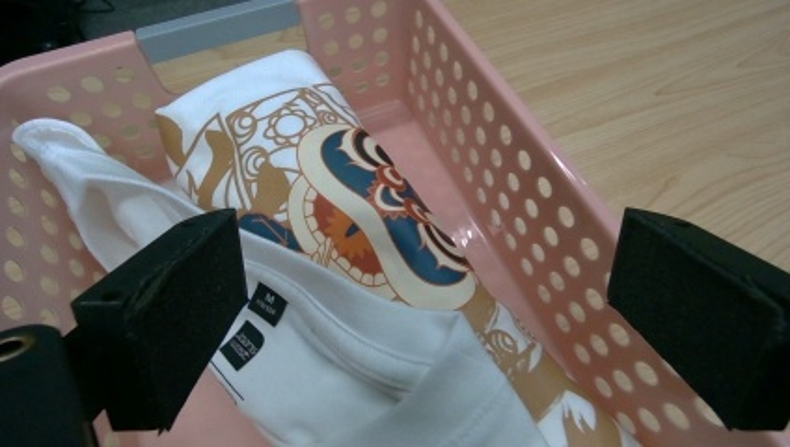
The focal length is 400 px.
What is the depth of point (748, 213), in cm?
23.6
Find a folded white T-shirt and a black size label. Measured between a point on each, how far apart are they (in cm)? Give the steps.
Folded white T-shirt: at (308, 200), depth: about 16.8 cm
Black size label: at (254, 326), depth: about 17.4 cm
Difference across the image: about 6.0 cm
Depth difference = 17.4 - 16.8 = 0.6 cm
Straight-line distance = sqrt(difference across the image^2 + depth difference^2) = sqrt(6.0^2 + 0.6^2) = 6.0 cm
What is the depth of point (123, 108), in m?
0.209
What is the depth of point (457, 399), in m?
0.128
